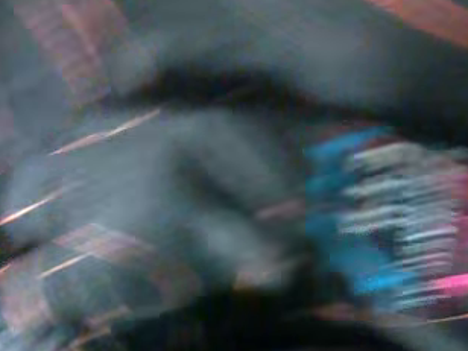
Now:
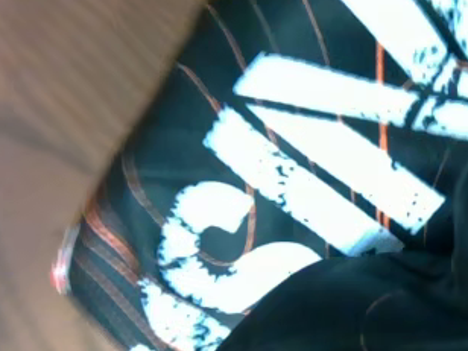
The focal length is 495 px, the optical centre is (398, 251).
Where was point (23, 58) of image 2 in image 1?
out of view
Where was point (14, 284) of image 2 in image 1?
out of view
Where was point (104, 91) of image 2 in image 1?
out of view
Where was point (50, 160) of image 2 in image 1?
out of view
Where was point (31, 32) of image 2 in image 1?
out of view
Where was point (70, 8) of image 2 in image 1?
out of view
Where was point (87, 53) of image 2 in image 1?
out of view
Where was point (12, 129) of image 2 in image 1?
out of view
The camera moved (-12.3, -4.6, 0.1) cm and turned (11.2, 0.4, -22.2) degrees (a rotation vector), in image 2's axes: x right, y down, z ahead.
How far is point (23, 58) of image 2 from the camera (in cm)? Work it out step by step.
Same point in image 1: out of view, so can't triangulate
Estimated depth ≈ 20.6 cm
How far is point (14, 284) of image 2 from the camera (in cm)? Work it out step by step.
Same point in image 1: out of view, so can't triangulate
Estimated depth ≈ 21.4 cm
